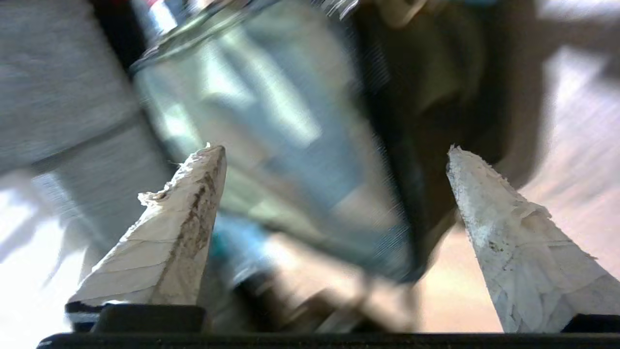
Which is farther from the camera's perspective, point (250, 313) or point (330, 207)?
point (250, 313)

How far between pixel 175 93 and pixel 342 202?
192mm

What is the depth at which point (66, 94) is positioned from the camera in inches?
21.83

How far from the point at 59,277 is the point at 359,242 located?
673mm

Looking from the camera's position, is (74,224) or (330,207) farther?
(74,224)

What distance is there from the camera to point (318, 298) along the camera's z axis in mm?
732

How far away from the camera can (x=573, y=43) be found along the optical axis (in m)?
0.215

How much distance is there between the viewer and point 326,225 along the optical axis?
0.235 m

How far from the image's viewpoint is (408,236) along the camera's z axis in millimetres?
188

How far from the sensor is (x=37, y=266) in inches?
22.95

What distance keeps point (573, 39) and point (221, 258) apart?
0.828m

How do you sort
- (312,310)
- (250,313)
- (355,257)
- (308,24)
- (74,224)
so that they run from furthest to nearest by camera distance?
(250,313) > (312,310) > (74,224) > (355,257) > (308,24)

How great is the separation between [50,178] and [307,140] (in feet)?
2.028

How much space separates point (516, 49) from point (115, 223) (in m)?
0.742

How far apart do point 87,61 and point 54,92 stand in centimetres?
8.0

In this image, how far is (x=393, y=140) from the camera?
0.162 metres

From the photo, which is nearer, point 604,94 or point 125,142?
point 604,94

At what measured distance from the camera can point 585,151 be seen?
0.787 ft

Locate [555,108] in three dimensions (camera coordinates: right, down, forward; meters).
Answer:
(0.190, -0.054, 0.241)

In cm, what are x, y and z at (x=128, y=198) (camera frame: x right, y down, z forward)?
(-39.6, 4.7, 67.3)

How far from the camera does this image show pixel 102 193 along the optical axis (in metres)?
0.639

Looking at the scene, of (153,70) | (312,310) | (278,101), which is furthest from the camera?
(312,310)

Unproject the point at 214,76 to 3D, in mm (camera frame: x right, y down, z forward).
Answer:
(-72, -74, 231)
